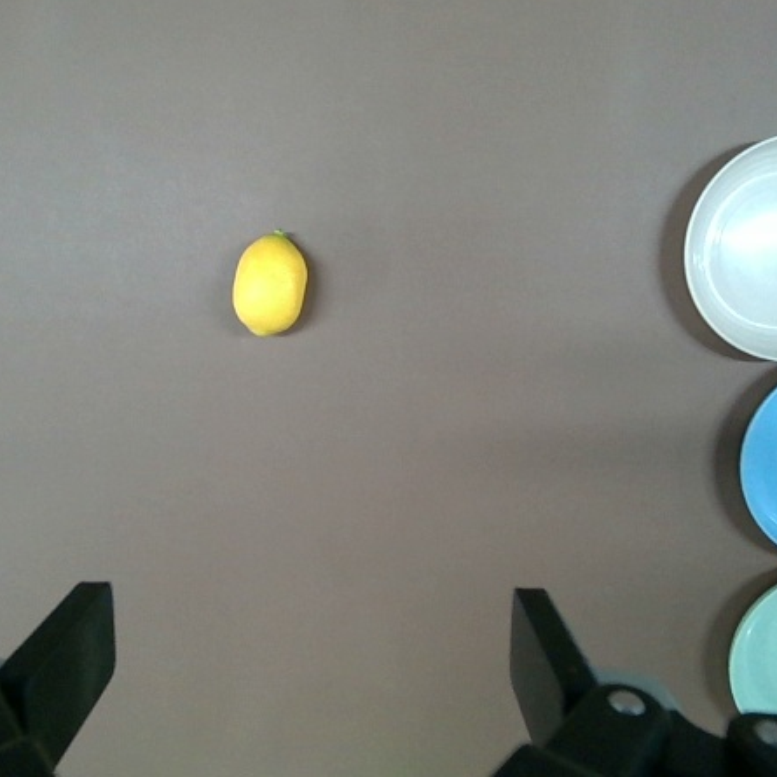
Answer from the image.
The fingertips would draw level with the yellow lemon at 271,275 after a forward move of 42.0 centimetres.
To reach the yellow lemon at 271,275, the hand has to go left.
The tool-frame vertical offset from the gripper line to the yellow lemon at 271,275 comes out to 10.2 centimetres up.
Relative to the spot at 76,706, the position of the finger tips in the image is higher.
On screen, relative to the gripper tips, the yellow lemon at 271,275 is higher.
